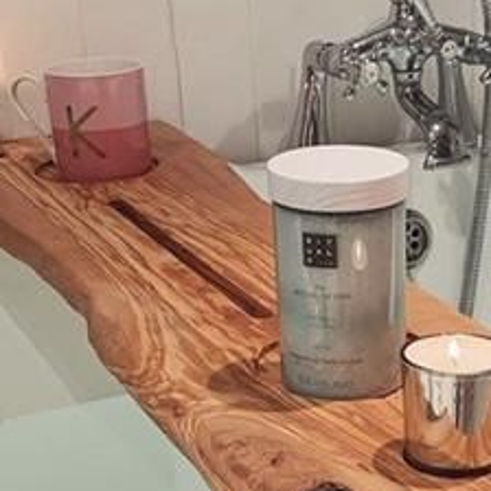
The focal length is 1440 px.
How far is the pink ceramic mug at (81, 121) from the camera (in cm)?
141.7
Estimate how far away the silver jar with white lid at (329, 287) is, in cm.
87.6
